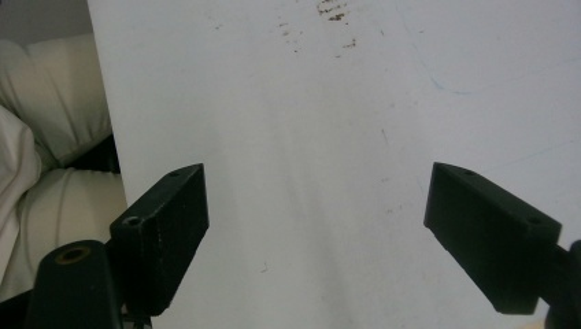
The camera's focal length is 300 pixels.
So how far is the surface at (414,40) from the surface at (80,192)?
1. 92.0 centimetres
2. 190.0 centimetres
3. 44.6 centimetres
3.
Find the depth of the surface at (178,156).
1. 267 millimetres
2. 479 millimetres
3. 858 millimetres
1.
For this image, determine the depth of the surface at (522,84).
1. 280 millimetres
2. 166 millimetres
1.
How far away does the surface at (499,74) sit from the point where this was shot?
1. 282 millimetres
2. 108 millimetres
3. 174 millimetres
1.
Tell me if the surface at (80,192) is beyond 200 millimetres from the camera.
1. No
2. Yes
2.
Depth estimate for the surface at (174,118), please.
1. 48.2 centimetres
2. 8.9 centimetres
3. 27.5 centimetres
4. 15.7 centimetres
3.
